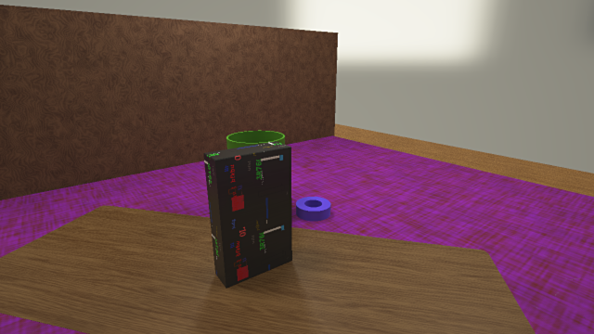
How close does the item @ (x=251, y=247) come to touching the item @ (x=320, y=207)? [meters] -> Approximately 0.100 meters.
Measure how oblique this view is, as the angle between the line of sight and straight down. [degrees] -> Approximately 72 deg.
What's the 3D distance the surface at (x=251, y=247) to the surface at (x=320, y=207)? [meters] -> Approximately 0.194 meters.
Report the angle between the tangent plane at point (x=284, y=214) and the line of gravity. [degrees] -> Approximately 0 deg.
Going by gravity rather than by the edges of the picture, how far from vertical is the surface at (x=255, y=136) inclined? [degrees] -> Approximately 0 deg.
